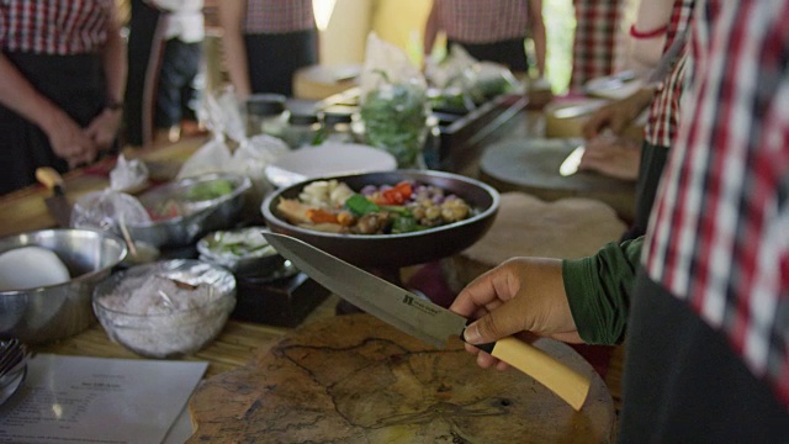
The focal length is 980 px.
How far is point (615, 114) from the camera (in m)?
1.695
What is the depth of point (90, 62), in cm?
196.6
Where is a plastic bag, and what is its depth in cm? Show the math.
Position in the image: (393, 102)
Edges: (374, 33), (408, 167)
Apparent size = √((408 − 374)² + (167 − 33)²) = 138 px
Actual size ≈ 20.8 cm
Depth = focal length × actual size / apparent size = 980 × 20.8 / 138 = 147.7 cm
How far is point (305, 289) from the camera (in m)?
1.136
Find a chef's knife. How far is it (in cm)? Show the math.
Position in the image: (423, 316)
Edges: (263, 234), (586, 392)
Apparent size = √((586 − 263)² + (392 − 234)²) = 360 px
Actual size ≈ 34.8 cm
Depth = focal length × actual size / apparent size = 980 × 34.8 / 360 = 94.7 cm
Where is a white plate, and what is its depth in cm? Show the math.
Position in the image: (328, 163)
Edges: (266, 169), (392, 156)
Apparent size = √((392 − 266)² + (169 − 156)²) = 127 px
Actual size ≈ 18.2 cm
Depth = focal length × actual size / apparent size = 980 × 18.2 / 127 = 140.4 cm
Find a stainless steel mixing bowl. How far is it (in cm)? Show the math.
Position in the image: (191, 211)
Edges: (130, 233), (250, 188)
Apparent size = √((250 − 130)² + (233 − 188)²) = 128 px
Actual size ≈ 16.2 cm
Depth = focal length × actual size / apparent size = 980 × 16.2 / 128 = 124.0 cm
